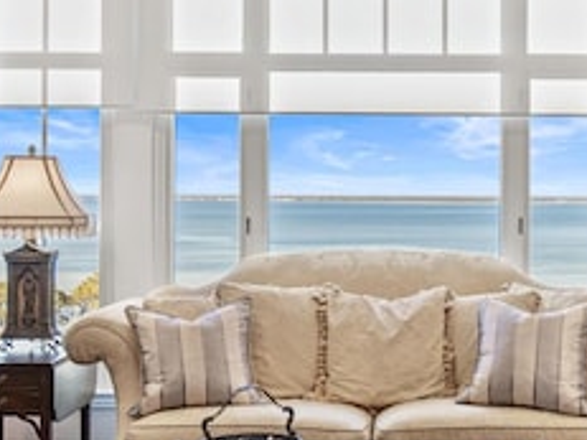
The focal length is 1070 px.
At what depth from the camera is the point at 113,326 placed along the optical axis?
12.6ft

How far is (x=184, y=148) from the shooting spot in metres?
4.75

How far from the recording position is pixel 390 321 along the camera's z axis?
405 cm

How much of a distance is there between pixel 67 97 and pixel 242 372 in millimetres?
1603

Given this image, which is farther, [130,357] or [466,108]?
[466,108]

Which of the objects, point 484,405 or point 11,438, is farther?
point 11,438

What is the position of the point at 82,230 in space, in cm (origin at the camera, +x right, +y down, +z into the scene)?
(-80, 4, 420)

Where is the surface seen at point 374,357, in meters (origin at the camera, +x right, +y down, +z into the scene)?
(0.31, 0.51, 4.00)

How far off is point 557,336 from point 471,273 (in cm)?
66

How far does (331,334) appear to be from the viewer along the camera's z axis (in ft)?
13.3

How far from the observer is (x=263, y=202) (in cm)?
474

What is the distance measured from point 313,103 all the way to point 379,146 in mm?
346

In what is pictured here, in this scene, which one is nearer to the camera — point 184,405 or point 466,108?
point 184,405

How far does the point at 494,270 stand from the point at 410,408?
2.57 ft

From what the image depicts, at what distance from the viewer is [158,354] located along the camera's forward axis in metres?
3.79

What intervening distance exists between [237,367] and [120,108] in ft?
4.71

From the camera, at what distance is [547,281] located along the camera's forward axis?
4.62 m

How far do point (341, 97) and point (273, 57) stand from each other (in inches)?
13.8

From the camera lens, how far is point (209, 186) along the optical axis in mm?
4749

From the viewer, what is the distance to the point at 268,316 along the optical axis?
4095 mm

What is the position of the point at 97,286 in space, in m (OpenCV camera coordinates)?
(-0.84, 0.29, 4.76)
